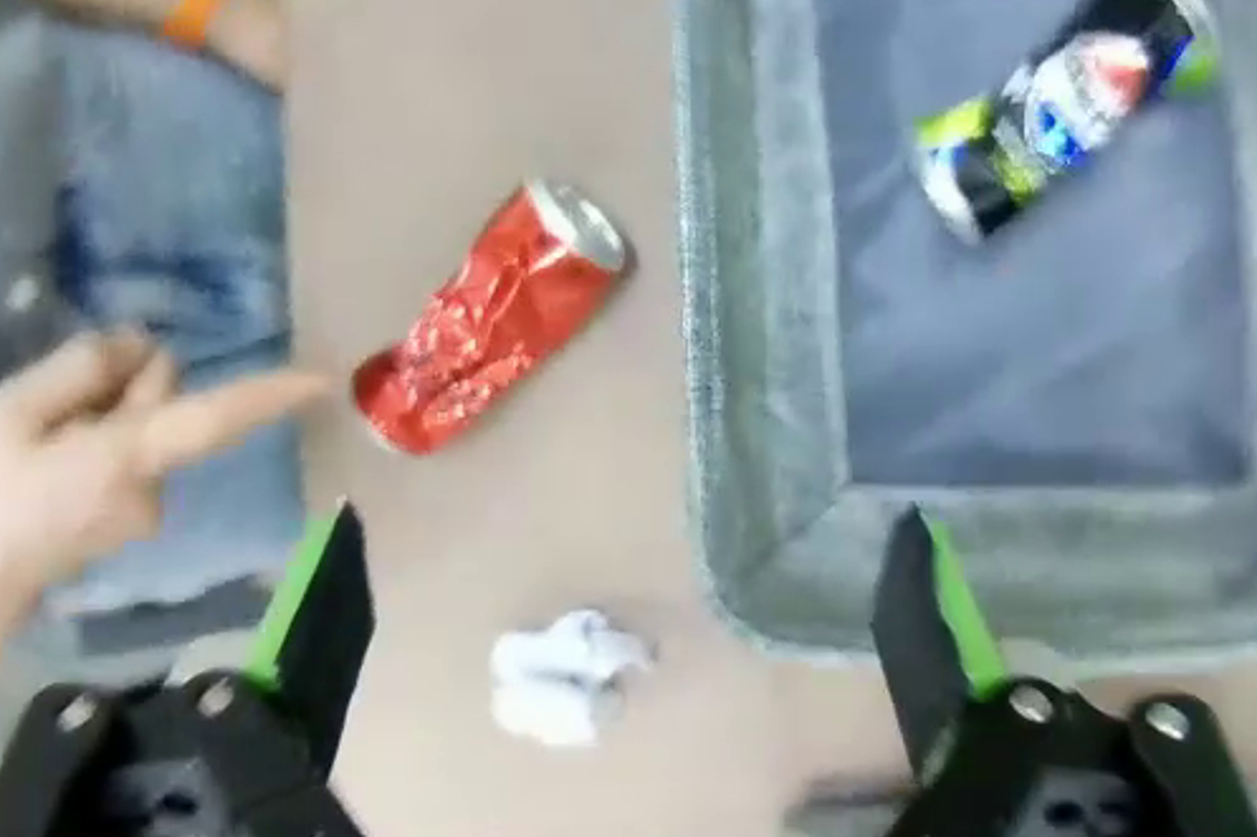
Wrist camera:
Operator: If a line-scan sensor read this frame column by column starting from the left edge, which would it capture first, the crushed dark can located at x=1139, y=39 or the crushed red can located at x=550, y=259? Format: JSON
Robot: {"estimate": "the crushed red can"}
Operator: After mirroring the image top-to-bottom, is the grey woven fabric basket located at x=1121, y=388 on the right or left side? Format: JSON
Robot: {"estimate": "right"}
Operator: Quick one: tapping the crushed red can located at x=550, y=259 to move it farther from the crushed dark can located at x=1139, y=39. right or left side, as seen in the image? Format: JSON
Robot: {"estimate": "right"}
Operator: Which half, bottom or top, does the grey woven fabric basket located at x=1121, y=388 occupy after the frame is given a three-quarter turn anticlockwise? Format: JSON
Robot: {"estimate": "bottom"}
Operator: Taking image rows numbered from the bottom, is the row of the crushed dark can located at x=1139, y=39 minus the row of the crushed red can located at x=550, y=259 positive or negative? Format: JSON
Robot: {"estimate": "positive"}
